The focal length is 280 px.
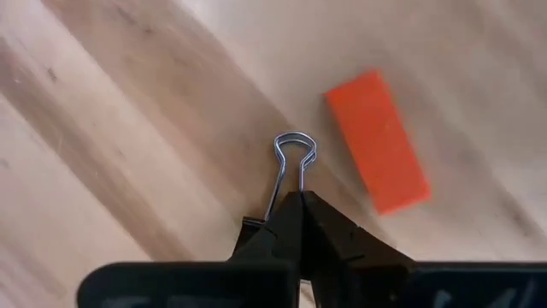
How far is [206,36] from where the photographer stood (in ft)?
0.314

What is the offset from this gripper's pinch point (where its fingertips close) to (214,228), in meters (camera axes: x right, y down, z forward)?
(-0.036, 0.010, 0.001)

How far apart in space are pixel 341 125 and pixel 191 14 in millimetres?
63

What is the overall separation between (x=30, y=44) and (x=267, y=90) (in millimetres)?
93

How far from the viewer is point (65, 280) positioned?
12.6 centimetres

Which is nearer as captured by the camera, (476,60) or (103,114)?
(476,60)

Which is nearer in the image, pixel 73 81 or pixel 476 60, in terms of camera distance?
pixel 476 60

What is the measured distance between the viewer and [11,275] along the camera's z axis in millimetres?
130

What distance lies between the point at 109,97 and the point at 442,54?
11.7cm

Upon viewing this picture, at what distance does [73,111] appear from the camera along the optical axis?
109mm

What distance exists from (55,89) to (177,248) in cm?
7.9

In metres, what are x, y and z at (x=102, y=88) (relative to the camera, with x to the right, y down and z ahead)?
(-0.067, -0.026, 0.105)

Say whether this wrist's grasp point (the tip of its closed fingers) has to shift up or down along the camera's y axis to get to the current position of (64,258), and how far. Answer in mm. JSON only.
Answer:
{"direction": "down", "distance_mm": 27}

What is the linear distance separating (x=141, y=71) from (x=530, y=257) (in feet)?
0.498

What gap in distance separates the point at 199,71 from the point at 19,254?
0.397 ft

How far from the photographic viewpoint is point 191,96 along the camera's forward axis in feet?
0.330

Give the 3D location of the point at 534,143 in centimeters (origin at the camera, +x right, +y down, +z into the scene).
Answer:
(8.1, -0.4, 8.8)

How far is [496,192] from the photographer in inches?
3.65

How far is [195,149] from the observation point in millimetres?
104

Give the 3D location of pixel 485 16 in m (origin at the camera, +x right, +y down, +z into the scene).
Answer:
(0.062, -0.042, 0.083)

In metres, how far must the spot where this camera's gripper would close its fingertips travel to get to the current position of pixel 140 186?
0.066

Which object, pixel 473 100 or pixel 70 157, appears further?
pixel 70 157

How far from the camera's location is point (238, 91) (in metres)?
0.098

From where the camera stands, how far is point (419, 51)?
0.088m

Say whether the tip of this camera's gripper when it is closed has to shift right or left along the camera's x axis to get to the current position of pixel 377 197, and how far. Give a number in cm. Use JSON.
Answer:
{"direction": "right", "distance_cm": 2.2}
